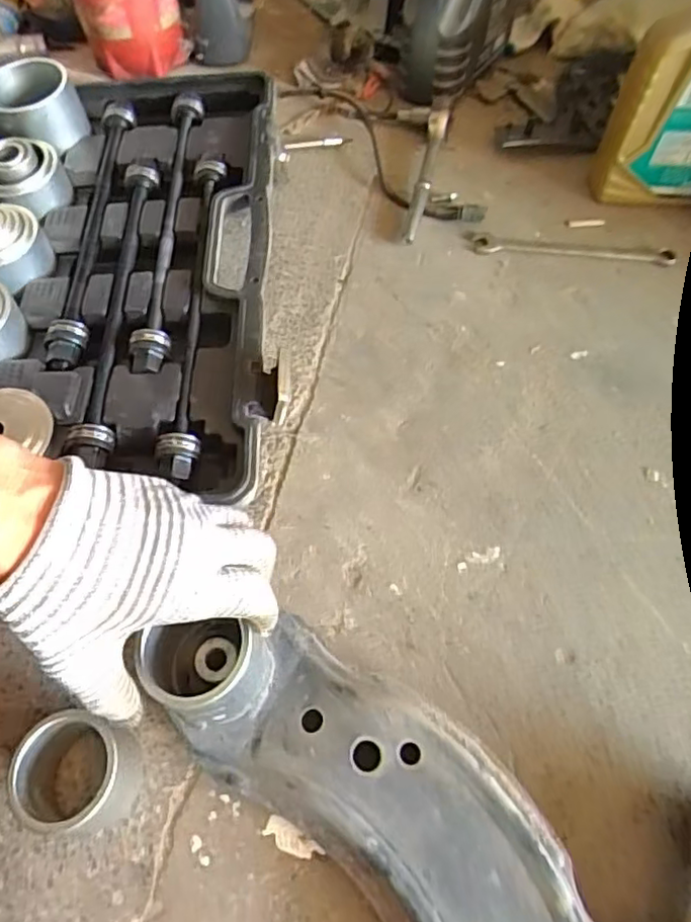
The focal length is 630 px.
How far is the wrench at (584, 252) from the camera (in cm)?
61.2
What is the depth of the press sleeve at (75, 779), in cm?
35.6
